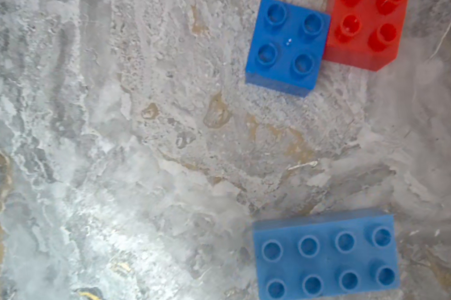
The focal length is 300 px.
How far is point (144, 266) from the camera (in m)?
0.152
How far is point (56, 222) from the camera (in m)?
0.151
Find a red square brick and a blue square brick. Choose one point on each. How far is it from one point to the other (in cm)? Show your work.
Red square brick: at (367, 20), depth ≈ 13.3 cm
Blue square brick: at (286, 46), depth ≈ 13.2 cm
Gap in the image plane ≈ 3.8 cm
Depth gap = 13.3 - 13.2 = 0.1 cm
Total distance = √(gap in the image plane² + depth gap²) = √(3.8² + 0.1²) = 3.8 cm
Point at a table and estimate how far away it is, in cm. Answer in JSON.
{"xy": [2, 146], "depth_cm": 15.0}
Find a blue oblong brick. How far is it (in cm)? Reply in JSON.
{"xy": [325, 256], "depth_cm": 13.3}
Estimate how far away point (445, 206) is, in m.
0.153
